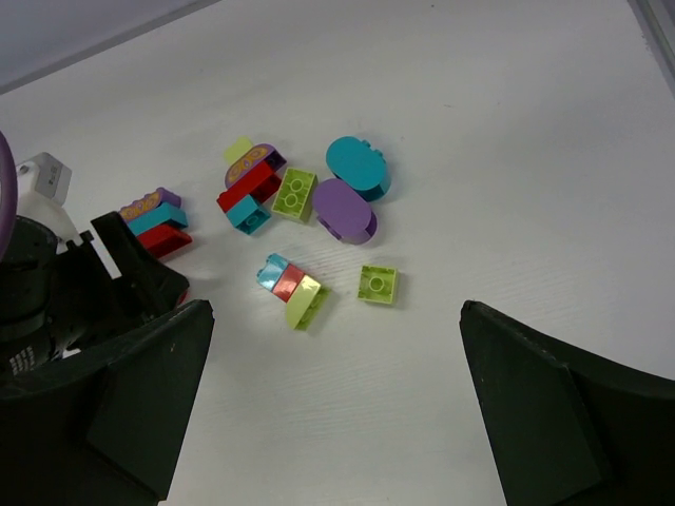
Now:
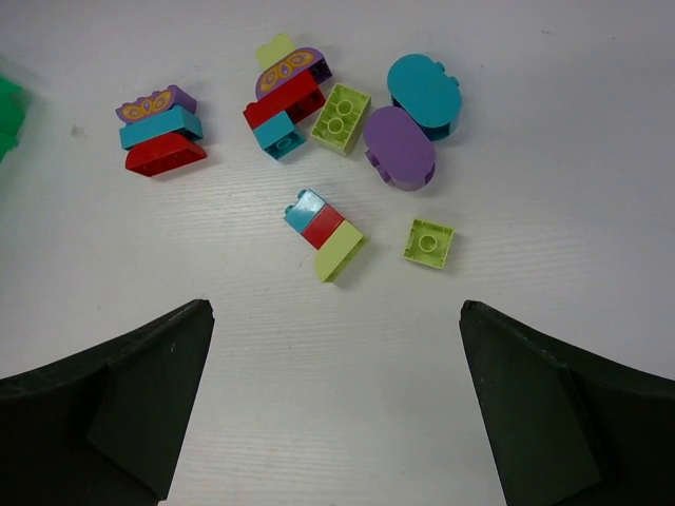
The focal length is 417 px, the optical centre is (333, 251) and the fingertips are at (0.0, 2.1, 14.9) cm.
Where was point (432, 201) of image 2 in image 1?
[379, 249]
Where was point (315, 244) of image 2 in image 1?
[284, 298]
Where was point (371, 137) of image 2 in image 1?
[319, 205]
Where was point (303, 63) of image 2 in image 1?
[259, 156]
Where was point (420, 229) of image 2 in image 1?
[369, 273]
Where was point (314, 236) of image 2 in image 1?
[282, 292]
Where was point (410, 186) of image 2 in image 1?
[357, 239]
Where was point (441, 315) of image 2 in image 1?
[400, 346]
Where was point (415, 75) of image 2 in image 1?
[346, 152]
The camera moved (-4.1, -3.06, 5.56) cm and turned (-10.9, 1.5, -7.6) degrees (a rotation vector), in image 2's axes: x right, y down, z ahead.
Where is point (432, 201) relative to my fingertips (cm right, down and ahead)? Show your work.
In image 1: (379, 249)
Lens distortion: small
With the camera's turn undone = (379, 249) rotated by (10.9, -1.5, 7.6) degrees = (374, 175)
Shift in x = 374 − 432 = -58 px
Pixels from centre = 374 − 333 = 41 px
Depth = (focal length × move right − pixels from centre × move ahead) ÷ shift = (417 × (-4.1) − 41 × 5.56) ÷ (-58) = (-1709.7 − 227.96) ÷ (-58) = -1937.66 ÷ (-58) = 33.4 cm
Right of the camera = (x − centre x) × depth ÷ focal length = (432 − 333) × 33.4 ÷ 417 = 7.9 cm
Down from the camera = (y − centre y) × depth ÷ focal length = (201 − 251) × 33.4 ÷ 417 = -4.0 cm
Offset = (right, down, depth) − fingertips = (7.9, -4.0, 33.4) − (0.0, 2.1, 14.9) = (7.9, -6.1, 18.5) cm
Between the fingers? no
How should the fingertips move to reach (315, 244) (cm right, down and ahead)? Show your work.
In image 1: (284, 298)
Lens distortion: small
With the camera's turn undone = (284, 298) rotated by (10.9, -1.5, 7.6) degrees = (272, 211)
Shift in x = 272 − 315 = -43 px
Pixels from centre = 272 − 333 = -61 px
Depth = (focal length × move right − pixels from centre × move ahead) ÷ shift = (417 × (-4.1) − (-61) × 5.56) ÷ (-43) = (-1709.7 − (-339.16)) ÷ (-43) = -1370.54 ÷ (-43) = 31.9 cm
Right of the camera = (x − centre x) × depth ÷ focal length = (315 − 333) × 31.9 ÷ 417 = -1.4 cm
Down from the camera = (y − centre y) × depth ÷ focal length = (244 − 251) × 31.9 ÷ 417 = -0.5 cm
Offset = (right, down, depth) − fingertips = (-1.4, -0.5, 31.9) − (0.0, 2.1, 14.9) = (-1.4, -2.6, 17.0) cm
Between the fingers? no
